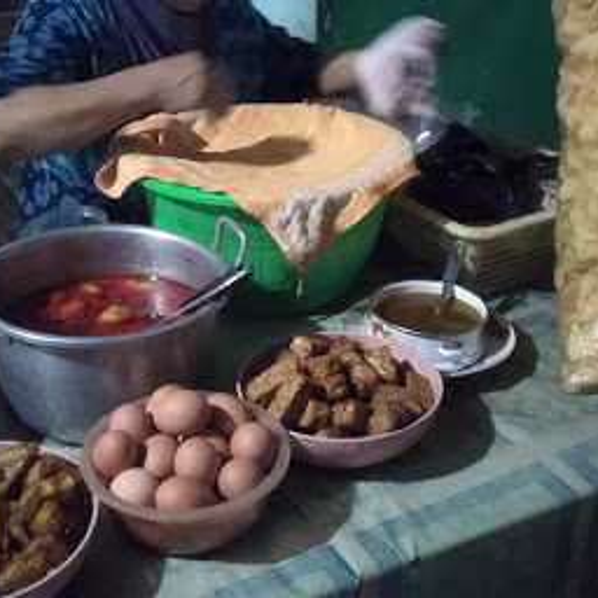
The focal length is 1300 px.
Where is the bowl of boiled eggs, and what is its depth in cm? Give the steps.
Position in the image: (185, 468)
Edges: (85, 470), (290, 461)
Size in pixels = sqrt((290 - 85)^2 + (470 - 461)^2) = 205 px
Actual size ≈ 21.0 cm
Distance from the camera = focal length * actual size / size in pixels = 1300 * 21.0 / 205 = 133.2 cm
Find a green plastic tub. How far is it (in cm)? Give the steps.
Position in the image: (265, 251)
Edges: (150, 209), (353, 281)
Size in pixels = sqrt((353 - 150)^2 + (281 - 209)^2) = 215 px
Actual size ≈ 28.0 cm
Distance from the camera = focal length * actual size / size in pixels = 1300 * 28.0 / 215 = 169.3 cm
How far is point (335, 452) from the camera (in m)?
1.42
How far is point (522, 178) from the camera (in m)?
1.87
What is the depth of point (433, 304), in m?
1.68
